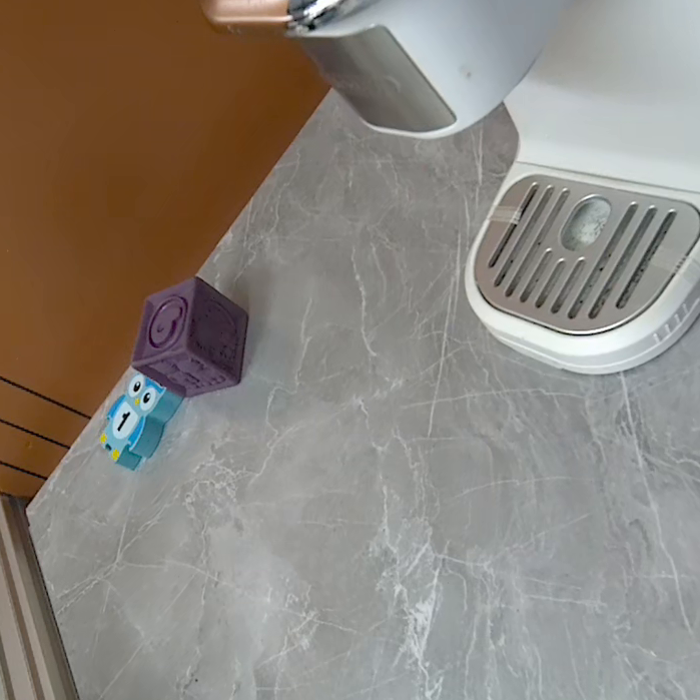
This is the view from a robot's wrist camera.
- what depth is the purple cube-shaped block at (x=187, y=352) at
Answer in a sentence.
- The camera is separated from the purple cube-shaped block at (x=187, y=352) by 44.8 cm.
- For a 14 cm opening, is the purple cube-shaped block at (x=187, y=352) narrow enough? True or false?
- True.
